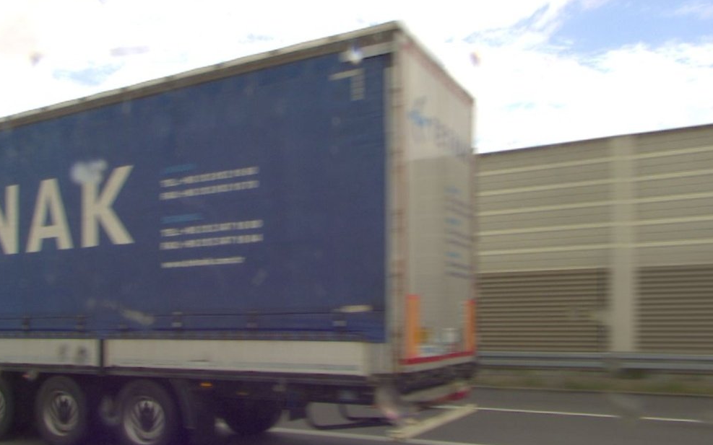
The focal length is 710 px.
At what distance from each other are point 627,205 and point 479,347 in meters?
13.1

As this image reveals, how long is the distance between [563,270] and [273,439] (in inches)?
452

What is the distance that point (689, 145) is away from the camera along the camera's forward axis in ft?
57.8

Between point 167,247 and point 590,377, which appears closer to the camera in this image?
point 167,247

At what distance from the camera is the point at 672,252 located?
57.5 feet

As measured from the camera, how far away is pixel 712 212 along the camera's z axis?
680 inches

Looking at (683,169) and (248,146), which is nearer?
(248,146)

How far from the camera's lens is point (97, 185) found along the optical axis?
26.0ft

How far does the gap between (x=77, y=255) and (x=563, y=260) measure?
1339 centimetres

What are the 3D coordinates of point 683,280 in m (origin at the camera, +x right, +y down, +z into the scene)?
(7.30, 1.34, 17.19)

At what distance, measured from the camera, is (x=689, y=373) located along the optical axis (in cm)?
1692

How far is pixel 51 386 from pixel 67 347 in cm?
54

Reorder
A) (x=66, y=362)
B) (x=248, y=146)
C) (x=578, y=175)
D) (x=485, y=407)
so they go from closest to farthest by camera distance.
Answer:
(x=485, y=407)
(x=248, y=146)
(x=66, y=362)
(x=578, y=175)

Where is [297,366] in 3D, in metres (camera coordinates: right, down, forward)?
(-0.56, 1.30, 6.57)

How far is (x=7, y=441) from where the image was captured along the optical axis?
833 centimetres

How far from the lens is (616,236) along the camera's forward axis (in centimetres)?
1797

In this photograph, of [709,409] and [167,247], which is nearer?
[167,247]

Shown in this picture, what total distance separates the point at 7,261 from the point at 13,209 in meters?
0.63

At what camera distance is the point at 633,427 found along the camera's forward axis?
1030 centimetres

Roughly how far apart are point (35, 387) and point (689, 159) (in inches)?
596

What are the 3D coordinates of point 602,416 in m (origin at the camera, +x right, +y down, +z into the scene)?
(3.83, 2.97, 11.53)

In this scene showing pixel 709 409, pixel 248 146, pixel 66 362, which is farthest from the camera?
pixel 709 409

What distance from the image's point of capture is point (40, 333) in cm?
809
